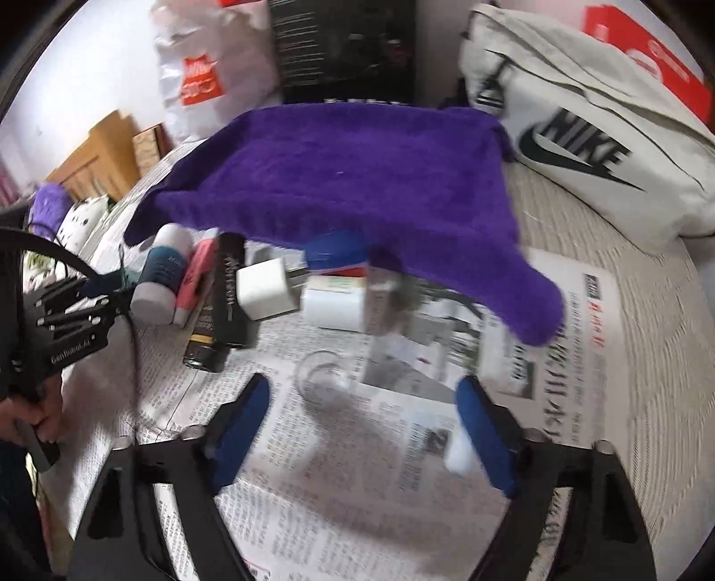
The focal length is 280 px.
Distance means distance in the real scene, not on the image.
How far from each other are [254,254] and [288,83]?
1.061ft

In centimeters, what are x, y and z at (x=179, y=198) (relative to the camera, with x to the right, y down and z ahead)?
(-16.3, -9.3, 19.0)

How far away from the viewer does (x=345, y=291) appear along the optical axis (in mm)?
135

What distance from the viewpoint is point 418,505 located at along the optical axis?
96 mm

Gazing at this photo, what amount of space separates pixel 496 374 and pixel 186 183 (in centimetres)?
33.7

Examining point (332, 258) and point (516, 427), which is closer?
point (516, 427)

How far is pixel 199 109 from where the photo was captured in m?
0.290

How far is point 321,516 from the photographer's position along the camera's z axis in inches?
3.75

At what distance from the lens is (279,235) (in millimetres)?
183

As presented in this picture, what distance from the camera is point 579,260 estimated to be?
169 millimetres

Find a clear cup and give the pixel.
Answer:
(323, 380)

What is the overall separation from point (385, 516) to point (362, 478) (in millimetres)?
22

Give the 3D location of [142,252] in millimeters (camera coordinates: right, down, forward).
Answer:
(-225, -52, 210)

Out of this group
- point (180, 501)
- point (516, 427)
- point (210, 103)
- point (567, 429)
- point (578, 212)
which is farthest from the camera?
point (210, 103)

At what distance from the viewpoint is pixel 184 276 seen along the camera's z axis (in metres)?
0.172

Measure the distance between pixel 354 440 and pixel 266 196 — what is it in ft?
0.517

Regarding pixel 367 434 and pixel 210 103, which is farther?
pixel 210 103

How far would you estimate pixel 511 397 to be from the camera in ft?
0.410
